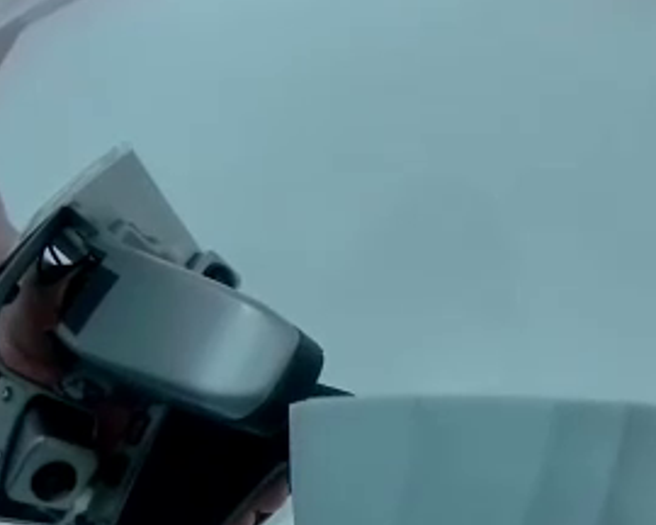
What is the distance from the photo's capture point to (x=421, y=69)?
2.370ft

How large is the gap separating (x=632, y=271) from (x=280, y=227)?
60.9 cm

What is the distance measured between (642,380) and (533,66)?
25.45 inches

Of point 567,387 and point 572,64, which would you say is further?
point 572,64

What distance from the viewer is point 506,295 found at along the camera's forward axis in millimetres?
534

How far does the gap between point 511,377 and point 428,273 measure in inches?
8.39

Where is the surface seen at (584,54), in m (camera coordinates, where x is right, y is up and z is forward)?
(0.466, 0.482, 0.650)

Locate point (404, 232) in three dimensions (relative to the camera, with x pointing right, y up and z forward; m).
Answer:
(0.120, 0.052, 0.618)

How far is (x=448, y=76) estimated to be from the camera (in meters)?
0.70

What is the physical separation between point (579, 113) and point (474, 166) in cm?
24.5

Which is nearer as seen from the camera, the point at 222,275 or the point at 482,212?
the point at 222,275

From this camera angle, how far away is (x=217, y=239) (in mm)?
723

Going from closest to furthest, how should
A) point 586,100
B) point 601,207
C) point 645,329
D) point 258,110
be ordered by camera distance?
point 645,329 < point 601,207 < point 586,100 < point 258,110

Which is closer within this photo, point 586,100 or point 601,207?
point 601,207

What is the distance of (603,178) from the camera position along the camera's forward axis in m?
0.55

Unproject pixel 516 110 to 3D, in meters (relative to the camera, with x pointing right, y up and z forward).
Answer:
(0.315, 0.303, 0.640)

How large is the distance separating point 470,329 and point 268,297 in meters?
0.34

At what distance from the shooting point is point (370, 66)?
75.4cm

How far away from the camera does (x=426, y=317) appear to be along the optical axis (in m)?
0.56

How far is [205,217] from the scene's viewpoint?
74.5cm

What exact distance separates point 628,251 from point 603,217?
7.4 cm

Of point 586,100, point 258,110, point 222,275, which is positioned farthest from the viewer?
point 258,110

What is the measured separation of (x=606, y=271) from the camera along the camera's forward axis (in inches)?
19.54
